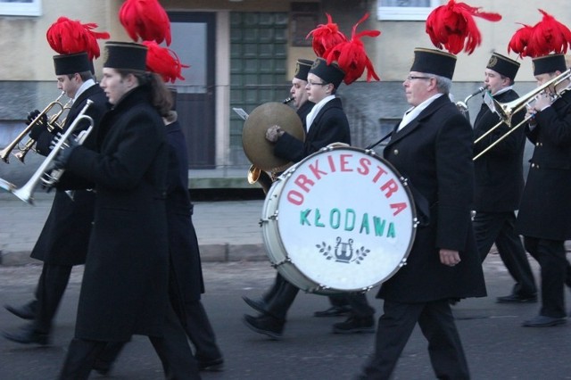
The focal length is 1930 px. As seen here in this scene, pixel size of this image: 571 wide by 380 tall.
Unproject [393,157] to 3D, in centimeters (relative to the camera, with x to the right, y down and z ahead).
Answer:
(53, -16, 942)

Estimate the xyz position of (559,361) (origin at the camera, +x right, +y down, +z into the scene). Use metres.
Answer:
(1.59, 1.00, 11.16)

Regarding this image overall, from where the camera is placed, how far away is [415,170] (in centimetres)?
927

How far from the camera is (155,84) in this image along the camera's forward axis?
907 cm

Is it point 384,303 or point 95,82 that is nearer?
point 384,303

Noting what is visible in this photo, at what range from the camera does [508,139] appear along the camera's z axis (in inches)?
537

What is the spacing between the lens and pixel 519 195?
46.0 ft

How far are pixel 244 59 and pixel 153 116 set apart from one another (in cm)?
1675

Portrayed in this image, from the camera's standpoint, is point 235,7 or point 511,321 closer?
point 511,321

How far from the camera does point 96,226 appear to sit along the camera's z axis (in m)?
8.78

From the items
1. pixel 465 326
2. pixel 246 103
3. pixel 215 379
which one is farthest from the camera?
pixel 246 103

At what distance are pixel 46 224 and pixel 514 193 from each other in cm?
392

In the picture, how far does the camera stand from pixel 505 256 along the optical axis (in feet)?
47.0

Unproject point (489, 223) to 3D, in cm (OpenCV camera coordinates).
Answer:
(148, 24, 1401)

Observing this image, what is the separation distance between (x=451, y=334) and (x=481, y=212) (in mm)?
4809

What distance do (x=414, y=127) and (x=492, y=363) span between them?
2.37 meters

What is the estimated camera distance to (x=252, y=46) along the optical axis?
25.4 metres

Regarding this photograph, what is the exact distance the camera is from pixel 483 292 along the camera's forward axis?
30.9 ft

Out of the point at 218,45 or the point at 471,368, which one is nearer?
the point at 471,368

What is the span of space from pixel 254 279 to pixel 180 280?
6.09m

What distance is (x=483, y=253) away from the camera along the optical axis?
1371 centimetres

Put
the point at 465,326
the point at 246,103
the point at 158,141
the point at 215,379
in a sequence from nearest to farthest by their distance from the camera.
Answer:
the point at 158,141 → the point at 215,379 → the point at 465,326 → the point at 246,103

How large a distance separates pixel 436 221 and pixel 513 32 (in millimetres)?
16415
